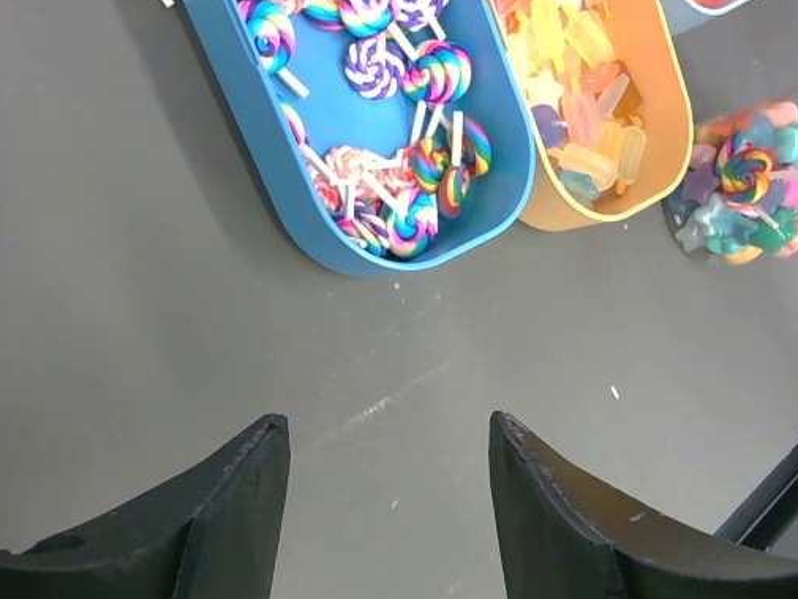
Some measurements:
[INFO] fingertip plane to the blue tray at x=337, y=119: 5.8 inches
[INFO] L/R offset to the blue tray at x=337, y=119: Left 0.8 inches
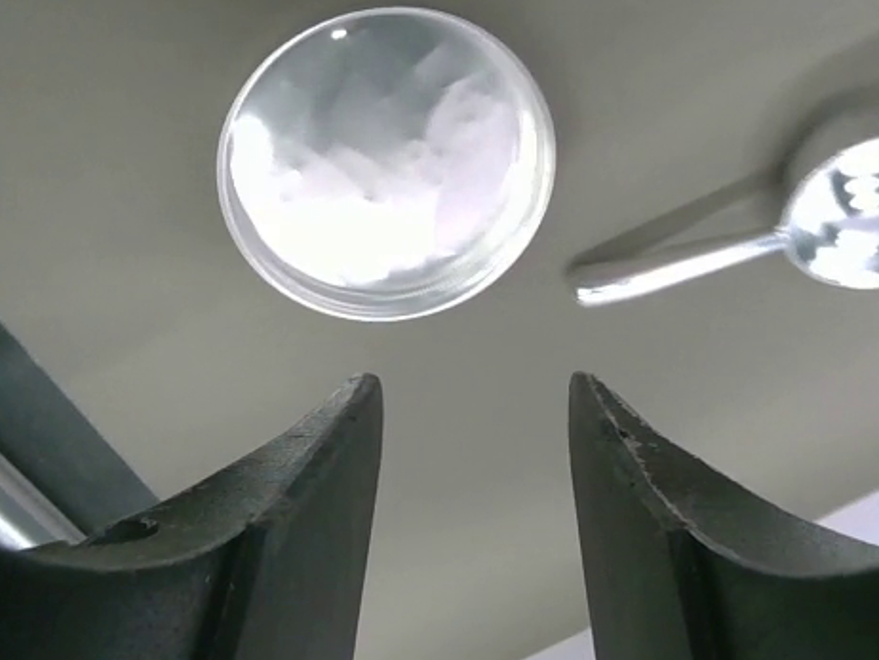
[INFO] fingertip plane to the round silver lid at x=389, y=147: 3.1 inches
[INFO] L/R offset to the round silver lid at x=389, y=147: Left 0.9 inches
